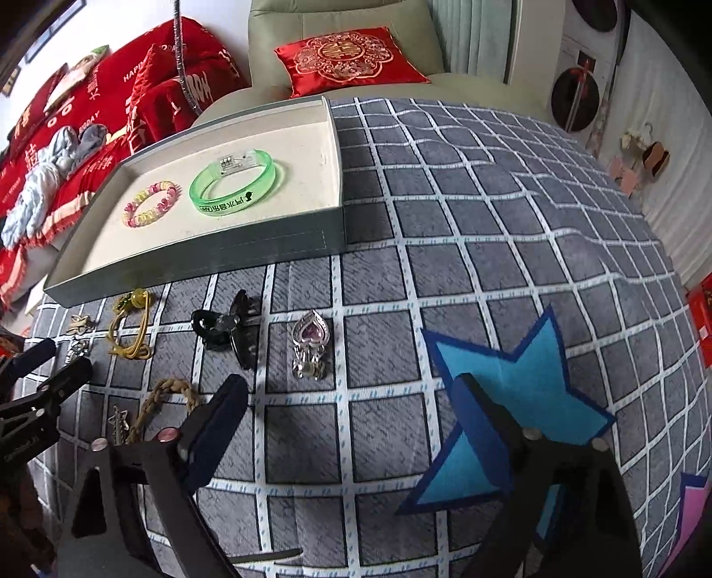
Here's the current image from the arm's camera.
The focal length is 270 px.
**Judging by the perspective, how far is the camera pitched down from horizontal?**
57°.

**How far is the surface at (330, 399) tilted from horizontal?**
0°.

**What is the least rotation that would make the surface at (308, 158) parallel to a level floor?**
1°.

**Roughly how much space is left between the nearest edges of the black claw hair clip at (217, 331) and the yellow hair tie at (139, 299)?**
4.2 centimeters.

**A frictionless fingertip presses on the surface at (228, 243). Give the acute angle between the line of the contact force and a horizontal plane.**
2°.

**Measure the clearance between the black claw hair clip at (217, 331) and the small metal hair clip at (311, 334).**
2.1 centimeters.

